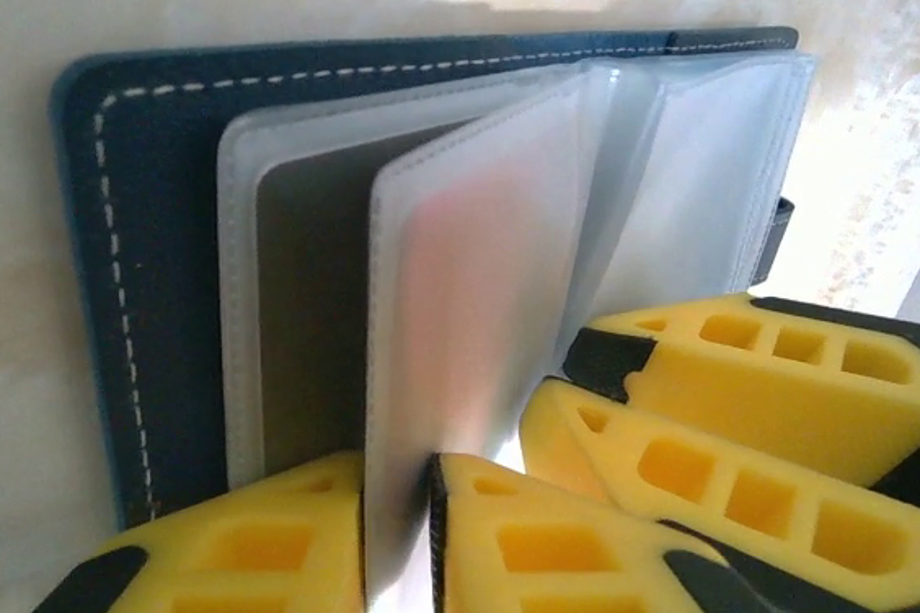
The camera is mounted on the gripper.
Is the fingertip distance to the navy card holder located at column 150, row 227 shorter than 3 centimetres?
nope
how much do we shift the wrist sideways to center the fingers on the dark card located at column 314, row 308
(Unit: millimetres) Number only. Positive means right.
-11
